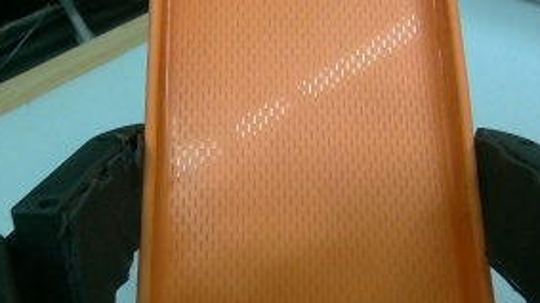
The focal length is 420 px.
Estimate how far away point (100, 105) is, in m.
0.340
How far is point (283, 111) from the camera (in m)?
0.095
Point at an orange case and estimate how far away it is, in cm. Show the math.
Pixel: (311, 260)
Edge pixels: (147, 137), (470, 137)
Size in the image = 470 - 147 = 323 px
Physical size ~ 6.8 cm
Depth = focal length * physical size / size in the image = 420 * 6.8 / 323 = 8.8 cm
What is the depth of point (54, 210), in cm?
6.2
